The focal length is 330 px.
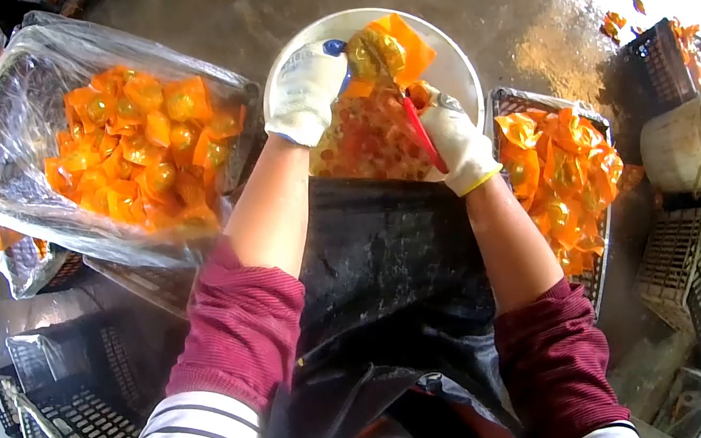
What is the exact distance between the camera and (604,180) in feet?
1.68

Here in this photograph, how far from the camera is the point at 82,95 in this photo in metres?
0.42

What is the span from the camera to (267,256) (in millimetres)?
277

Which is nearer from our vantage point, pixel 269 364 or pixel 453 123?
pixel 269 364

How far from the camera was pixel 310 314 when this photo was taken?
14.14 inches

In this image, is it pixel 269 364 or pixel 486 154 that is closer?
pixel 269 364

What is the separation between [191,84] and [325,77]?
0.27 meters

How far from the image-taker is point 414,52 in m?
0.32

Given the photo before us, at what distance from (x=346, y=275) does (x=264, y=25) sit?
801mm

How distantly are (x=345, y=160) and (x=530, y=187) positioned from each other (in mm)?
354

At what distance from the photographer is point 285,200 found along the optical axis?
0.933ft

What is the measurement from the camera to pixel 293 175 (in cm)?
29.2

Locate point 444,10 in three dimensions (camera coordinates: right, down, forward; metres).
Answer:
(0.279, -0.606, 0.784)

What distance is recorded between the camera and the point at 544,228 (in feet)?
1.68

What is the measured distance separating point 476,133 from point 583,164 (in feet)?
1.19

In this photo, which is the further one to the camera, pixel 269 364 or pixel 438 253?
pixel 438 253

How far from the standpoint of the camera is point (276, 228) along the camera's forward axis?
11.00 inches

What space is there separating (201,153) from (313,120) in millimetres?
263

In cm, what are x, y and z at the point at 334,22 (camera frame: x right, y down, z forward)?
(-2.3, -31.5, 45.9)

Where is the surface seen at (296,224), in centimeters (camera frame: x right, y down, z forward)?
(-4.9, 0.5, 29.5)

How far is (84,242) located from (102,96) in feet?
0.85
